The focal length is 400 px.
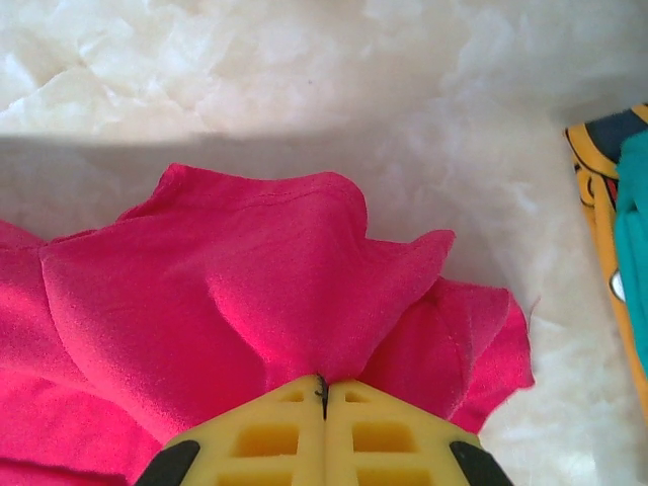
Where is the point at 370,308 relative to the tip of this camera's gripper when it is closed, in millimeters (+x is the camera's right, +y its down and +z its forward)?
(13, -17, 24)

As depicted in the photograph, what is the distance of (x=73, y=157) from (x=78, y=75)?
4.5 cm

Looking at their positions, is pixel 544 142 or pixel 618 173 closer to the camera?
pixel 618 173

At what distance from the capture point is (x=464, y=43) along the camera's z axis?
19.1 centimetres

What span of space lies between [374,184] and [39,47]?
20.1 centimetres

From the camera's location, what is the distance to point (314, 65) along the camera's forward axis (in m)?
0.20

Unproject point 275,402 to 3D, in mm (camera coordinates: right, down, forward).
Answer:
(-9, 30, 77)

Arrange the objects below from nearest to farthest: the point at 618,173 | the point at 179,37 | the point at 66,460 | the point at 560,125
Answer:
the point at 618,173, the point at 560,125, the point at 179,37, the point at 66,460

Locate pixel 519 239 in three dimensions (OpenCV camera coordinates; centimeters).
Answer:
(9.7, -0.4, 19.6)

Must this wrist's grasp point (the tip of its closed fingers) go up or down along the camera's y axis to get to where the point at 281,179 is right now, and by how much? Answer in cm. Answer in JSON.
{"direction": "up", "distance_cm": 7.0}

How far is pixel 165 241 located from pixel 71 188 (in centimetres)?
8.8

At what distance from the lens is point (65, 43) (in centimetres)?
21.8

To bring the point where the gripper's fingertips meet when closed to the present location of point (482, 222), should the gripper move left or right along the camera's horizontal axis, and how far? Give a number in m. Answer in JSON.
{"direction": "right", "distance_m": 0.078}

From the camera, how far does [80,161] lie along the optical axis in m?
0.22

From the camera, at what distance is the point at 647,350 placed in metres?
0.17

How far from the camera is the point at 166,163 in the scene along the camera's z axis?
0.22 meters

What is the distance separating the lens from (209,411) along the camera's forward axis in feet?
0.41

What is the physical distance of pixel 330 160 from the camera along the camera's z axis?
8.07 inches

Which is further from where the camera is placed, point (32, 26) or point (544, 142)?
point (32, 26)

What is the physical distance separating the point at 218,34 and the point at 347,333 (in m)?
0.18

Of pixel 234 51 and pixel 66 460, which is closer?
pixel 234 51

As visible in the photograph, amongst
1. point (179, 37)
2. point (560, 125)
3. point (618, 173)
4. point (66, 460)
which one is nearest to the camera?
point (618, 173)

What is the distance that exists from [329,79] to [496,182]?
0.322 ft

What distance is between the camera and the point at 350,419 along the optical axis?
71 millimetres

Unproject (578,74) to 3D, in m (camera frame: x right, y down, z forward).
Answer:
(0.120, -0.082, 0.186)

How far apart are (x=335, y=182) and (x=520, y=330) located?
11.5 cm

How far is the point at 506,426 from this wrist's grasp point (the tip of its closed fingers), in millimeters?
158
